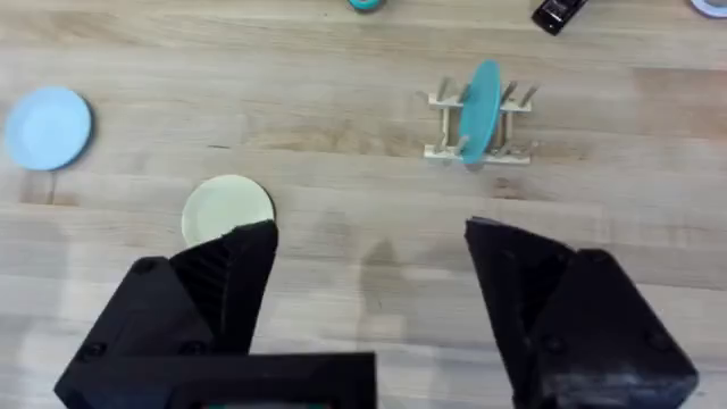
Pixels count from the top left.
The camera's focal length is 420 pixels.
Tell me the distance between the camera and point (122, 194). No need to be exact.
=> Roughly 53 cm.
Work out how far point (621, 245) is from the camera's viewpoint. No need to be exact.
=> Depth: 49 cm.
how far is point (122, 194) from point (337, 290) in real life
No need to be exact.
=> ~30 cm
Point (337, 290) — depth? No need to be exact.
=> Maybe 50 cm.
I want to know how far point (389, 381) is from the camera. No need to be exact.
=> About 48 cm.
Need depth of point (143, 101) from the camera. No need to be exact.
=> Maybe 55 cm.
What's the depth to point (42, 122)? No need to be exact.
=> The camera is 55 cm from point (42, 122).
